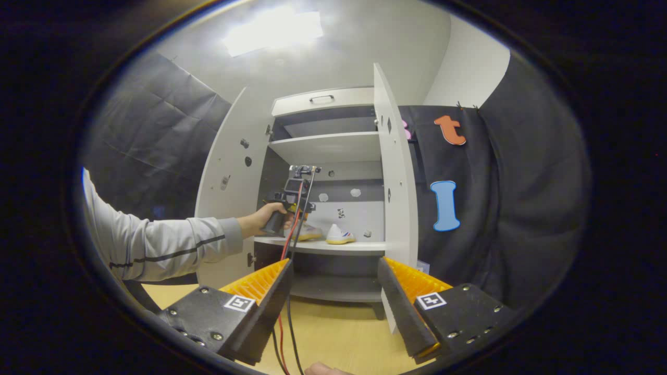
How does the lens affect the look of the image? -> It gives a wide, curved fisheye view with black around the edges.
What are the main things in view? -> An open cabinet, shoes, a person's arm, a hand-held device, cables, gripper jaws, dark curtains and wall letters
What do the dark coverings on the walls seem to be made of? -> Black fabric
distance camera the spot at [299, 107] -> ~67.6 cm
